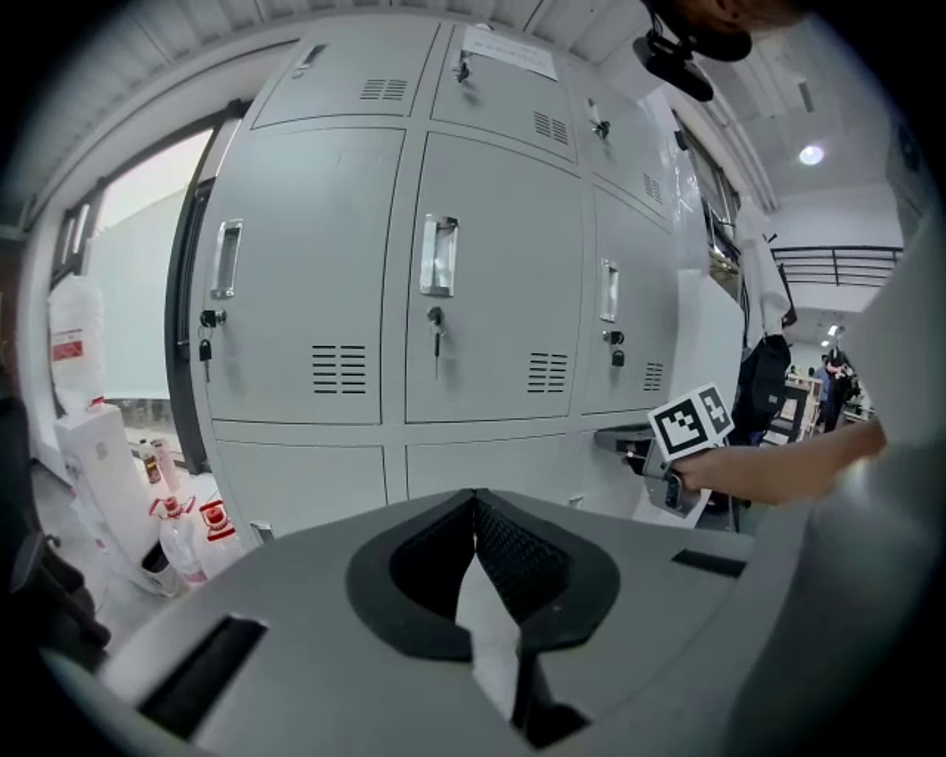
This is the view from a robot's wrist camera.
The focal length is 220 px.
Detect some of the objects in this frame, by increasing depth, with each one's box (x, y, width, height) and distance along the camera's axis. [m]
- gray metal locker: [217, 442, 170, 99]; 0.249 m
- gray metal locker: [406, 135, 176, 288]; 0.291 m
- gray metal locker: [406, 435, 172, 69]; 0.361 m
- gray metal locker: [582, 188, 96, 226]; 0.369 m

